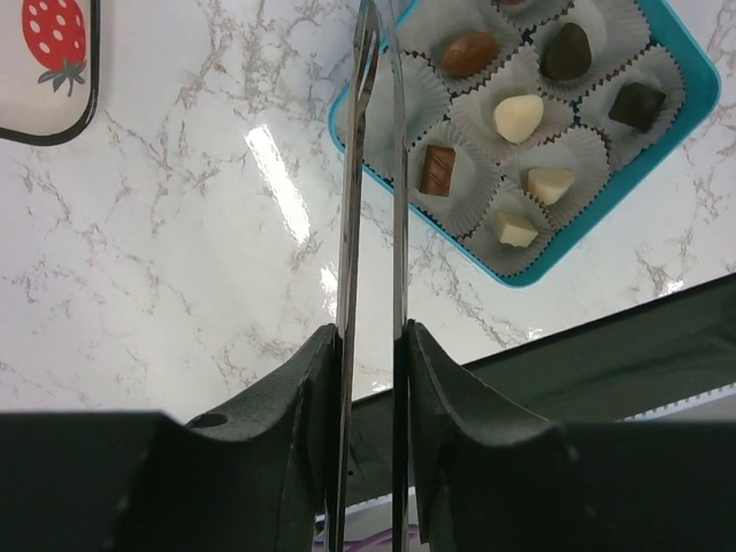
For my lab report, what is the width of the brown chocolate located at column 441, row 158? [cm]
about 2.0 centimeters
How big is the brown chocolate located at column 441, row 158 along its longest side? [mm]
about 35 millimeters
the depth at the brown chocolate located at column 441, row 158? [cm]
about 32.0 centimeters
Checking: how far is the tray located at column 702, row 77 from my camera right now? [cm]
about 28.2 centimeters
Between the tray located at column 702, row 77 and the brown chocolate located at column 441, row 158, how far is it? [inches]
about 6.7 inches
